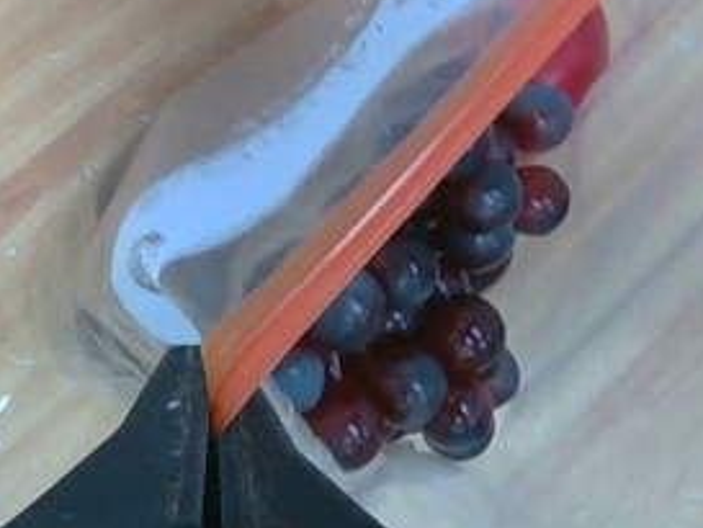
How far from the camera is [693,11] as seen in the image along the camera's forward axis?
1.374 ft

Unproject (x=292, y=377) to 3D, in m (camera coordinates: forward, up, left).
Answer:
(0.233, -0.026, 0.014)

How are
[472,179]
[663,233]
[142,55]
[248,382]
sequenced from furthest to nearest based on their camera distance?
[663,233] > [142,55] > [472,179] > [248,382]

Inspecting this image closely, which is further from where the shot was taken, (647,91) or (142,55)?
(647,91)

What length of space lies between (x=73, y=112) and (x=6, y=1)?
48mm

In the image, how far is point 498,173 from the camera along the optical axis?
0.257 m

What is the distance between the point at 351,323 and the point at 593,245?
7.40 inches

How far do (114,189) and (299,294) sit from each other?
0.800 feet

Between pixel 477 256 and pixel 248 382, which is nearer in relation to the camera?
pixel 248 382

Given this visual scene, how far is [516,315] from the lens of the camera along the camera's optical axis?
15.34 inches

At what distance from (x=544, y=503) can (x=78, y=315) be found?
0.185m

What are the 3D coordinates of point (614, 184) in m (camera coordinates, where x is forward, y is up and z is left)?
(0.403, 0.031, -0.100)

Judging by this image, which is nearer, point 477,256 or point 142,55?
point 477,256

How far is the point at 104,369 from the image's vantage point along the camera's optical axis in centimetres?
35.2

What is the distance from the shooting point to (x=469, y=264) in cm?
26.6

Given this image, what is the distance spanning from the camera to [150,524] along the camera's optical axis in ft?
0.275

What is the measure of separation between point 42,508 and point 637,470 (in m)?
0.340

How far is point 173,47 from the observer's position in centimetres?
36.9

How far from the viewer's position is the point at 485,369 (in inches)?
10.51

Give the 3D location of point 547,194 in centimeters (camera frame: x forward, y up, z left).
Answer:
(29.0, 1.9, -5.4)

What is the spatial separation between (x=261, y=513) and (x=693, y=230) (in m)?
0.351

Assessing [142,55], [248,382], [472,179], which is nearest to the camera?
[248,382]

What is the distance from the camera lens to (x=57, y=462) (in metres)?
0.346
